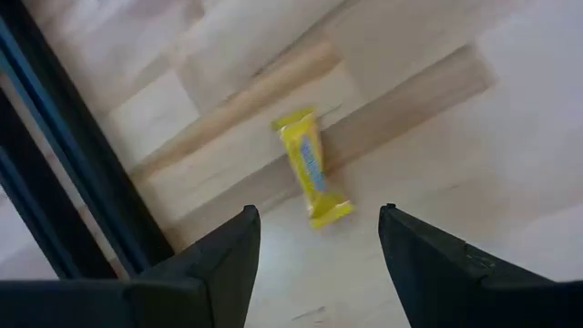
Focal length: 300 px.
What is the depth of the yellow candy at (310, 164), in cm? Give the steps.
Real size ≈ 6.1 cm
Endpoints: (290, 113), (334, 221)
Size in pixels = √((334 - 290)² + (221 - 113)²) = 117 px
Depth = focal length × real size / size in pixels = 300 × 6.1 / 117 = 15.6 cm
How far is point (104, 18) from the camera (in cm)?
17.7
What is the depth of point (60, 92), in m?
0.185
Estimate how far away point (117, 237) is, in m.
0.184
